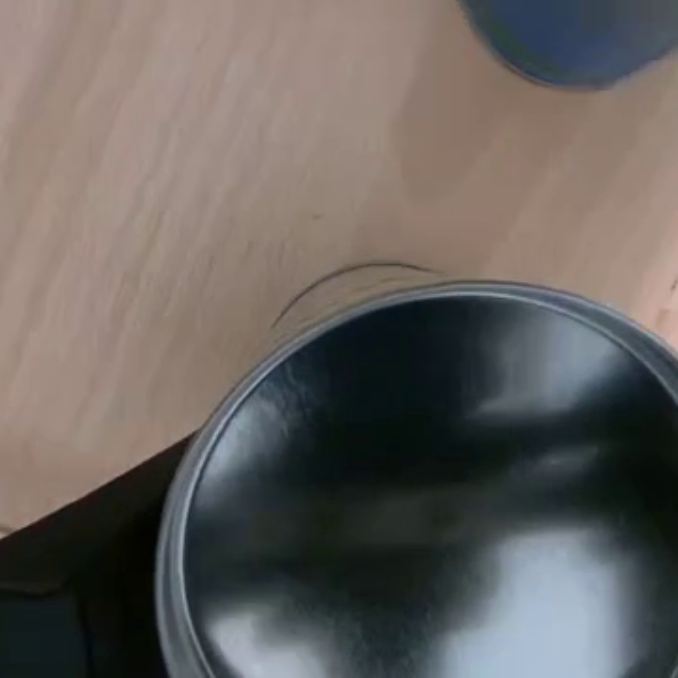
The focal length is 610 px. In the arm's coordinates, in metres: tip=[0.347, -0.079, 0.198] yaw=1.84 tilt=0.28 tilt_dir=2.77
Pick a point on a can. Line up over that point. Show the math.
Can: at (456, 494)
Spot straight below the gripper: (424, 447)
Offset right in the image ≈ -0.004 m
Offset up in the image ≈ 0.003 m
Image right, in the arm's axes = (cos(yaw), sin(yaw)) = (cos(1.84), sin(1.84)) = (-0.266, 0.964)
Image up, in the arm's axes = (-sin(yaw), cos(yaw)) = (-0.964, -0.266)
Move = offset right × image right + offset up × image up = -0.004 × (-0.266, 0.964) + 0.003 × (-0.964, -0.266) = (-0.002, -0.005) m
New position = tip + move = (0.347, -0.079) + (-0.002, -0.005) = (0.345, -0.084) m
Length of the move = √((-0.002)² + (-0.005)²) = 0.005 m
Lined up already (within 0.02 m)? 0.005 < 0.02, so yes
